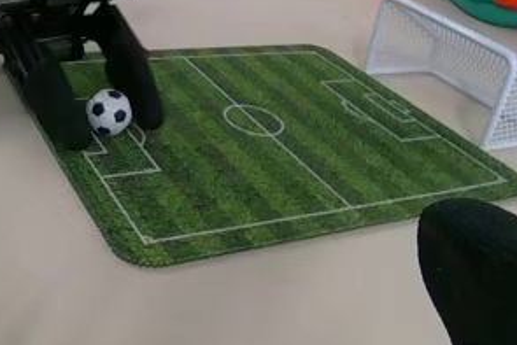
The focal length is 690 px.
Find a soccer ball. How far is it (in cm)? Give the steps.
Pixel: (109, 109)
Edges: (109, 90), (109, 135)
Size in pixels = 135 - 90 = 45 px
Real size: about 2.2 cm
Distance from the camera = focal length * real size / size in pixels = 690 * 2.2 / 45 = 33.7 cm
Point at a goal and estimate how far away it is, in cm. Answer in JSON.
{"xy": [417, 39], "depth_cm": 46.7}
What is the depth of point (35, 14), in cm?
35.4
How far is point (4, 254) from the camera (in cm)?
25.7
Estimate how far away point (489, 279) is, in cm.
8.1
